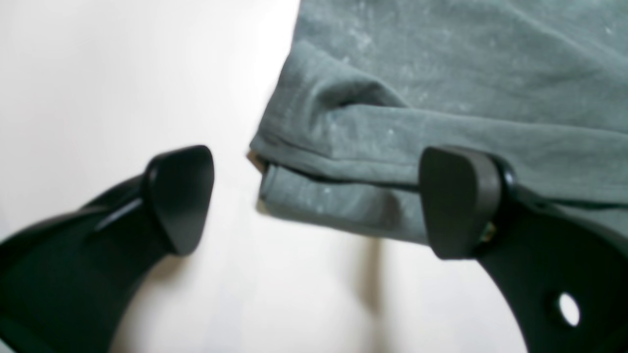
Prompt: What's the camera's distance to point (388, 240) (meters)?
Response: 0.140 metres.

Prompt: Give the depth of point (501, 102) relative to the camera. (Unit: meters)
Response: 0.150 metres.

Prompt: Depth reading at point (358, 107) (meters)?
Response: 0.132 metres.

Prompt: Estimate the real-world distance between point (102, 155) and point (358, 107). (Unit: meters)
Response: 0.130 metres.

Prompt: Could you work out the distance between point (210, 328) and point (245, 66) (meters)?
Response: 0.134 metres.

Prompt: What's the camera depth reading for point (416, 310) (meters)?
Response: 0.138 metres.

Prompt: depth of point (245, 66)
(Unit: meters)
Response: 0.142 metres.

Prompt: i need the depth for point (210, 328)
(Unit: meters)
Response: 0.128 metres.

